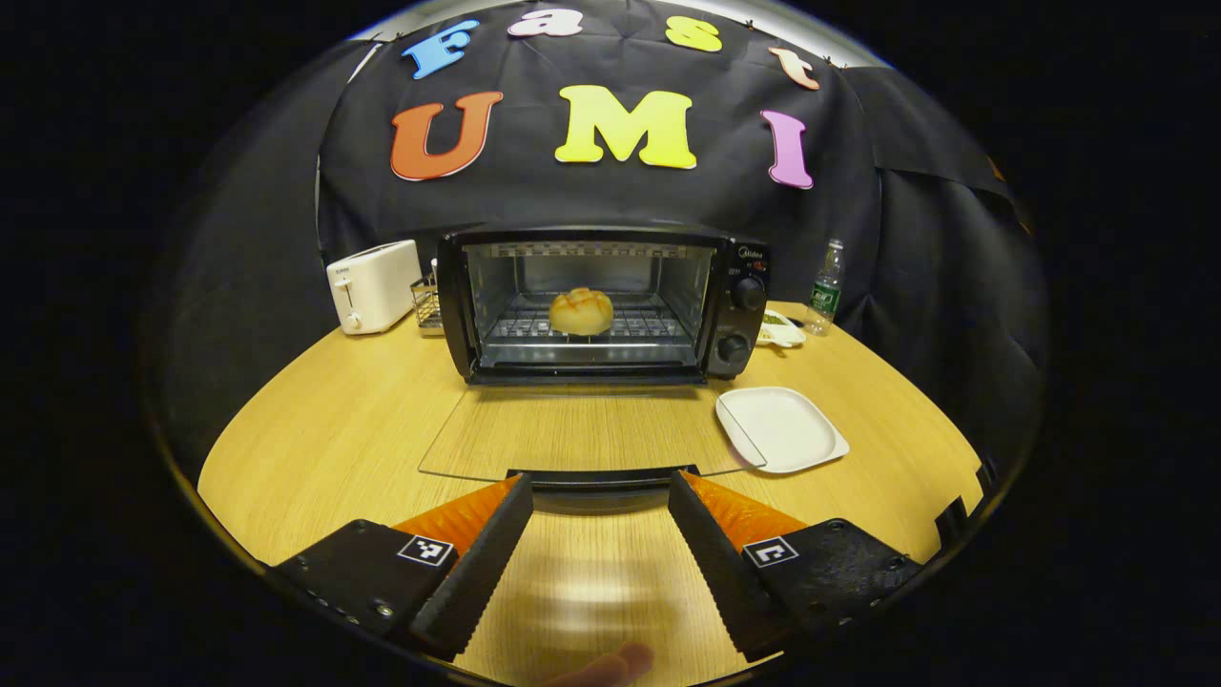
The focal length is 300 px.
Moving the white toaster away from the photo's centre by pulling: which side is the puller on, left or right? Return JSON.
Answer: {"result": "left"}
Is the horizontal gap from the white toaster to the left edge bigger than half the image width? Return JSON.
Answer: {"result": "no"}
